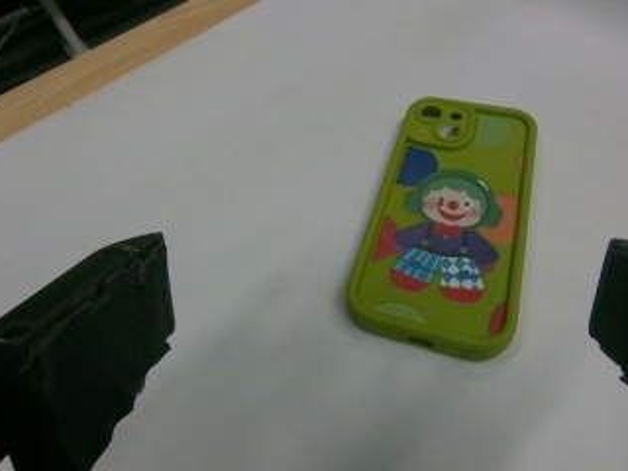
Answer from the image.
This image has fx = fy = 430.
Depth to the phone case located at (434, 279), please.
Approx. 19.5 centimeters.
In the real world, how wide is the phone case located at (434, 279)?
Approx. 7.4 centimeters.
